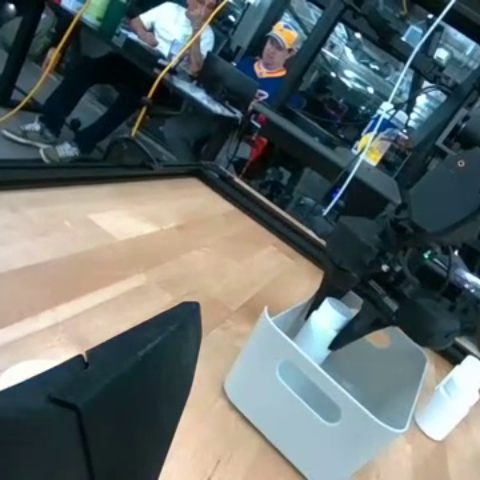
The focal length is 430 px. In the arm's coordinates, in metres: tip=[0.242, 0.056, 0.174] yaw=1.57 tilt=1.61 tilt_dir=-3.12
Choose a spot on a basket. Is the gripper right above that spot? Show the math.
Basket: at (314, 399)
Where the gripper would land: below the image
Offset right in the image: about 0.099 m
Offset up in the image: about 0.184 m
Image right, in the arm's axes = (cos(yaw), sin(yaw)) = (cos(1.57), sin(1.57)) = (0.001, 1.000)
Image up, in the arm's axes = (-sin(yaw), cos(yaw)) = (-1.000, 0.001)
Move = offset right * image right + offset up * image up = 0.099 * (0.001, 1.000) + 0.184 * (-1.000, 0.001) = (-0.184, 0.099) m
Goal = tip + move = (0.242, 0.056) + (-0.184, 0.099) = (0.058, 0.155) m
Length of the move = sqrt((-0.184)^2 + 0.099^2) = 0.209 m
Lined up (within 0.02 m)? 0.209 >= 0.02, so no
